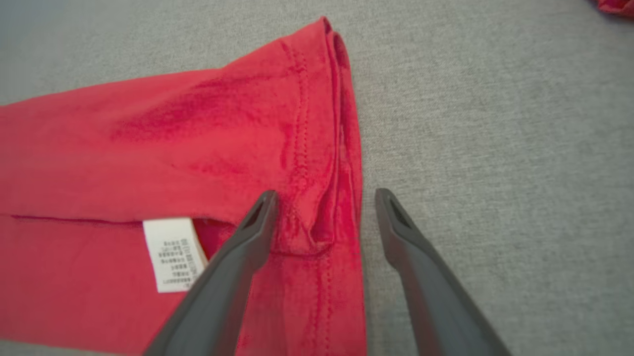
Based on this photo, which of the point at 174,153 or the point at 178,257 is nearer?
the point at 178,257

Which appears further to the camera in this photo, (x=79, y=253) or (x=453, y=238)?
(x=79, y=253)

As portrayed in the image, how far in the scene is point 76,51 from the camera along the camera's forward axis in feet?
0.636

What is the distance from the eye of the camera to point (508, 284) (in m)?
0.085

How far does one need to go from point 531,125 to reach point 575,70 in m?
0.041

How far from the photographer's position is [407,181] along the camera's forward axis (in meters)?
0.102

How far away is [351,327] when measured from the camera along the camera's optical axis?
8.8 centimetres

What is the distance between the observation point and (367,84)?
0.122 m

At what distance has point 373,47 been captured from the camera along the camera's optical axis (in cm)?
13.1

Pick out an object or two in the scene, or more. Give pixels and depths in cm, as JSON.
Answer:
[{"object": "hem", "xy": [342, 123], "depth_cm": 11.4}]

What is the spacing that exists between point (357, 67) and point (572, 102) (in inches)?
3.87

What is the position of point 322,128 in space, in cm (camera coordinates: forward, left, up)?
(11.2, -0.3, 2.3)

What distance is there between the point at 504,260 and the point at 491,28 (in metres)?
0.118

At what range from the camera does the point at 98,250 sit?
0.388 feet

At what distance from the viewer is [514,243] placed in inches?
3.47

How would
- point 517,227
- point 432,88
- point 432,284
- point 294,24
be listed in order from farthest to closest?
point 294,24, point 432,88, point 517,227, point 432,284

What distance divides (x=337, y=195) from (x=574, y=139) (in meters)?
0.102

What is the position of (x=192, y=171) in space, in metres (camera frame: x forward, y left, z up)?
(0.121, 0.062, 0.003)
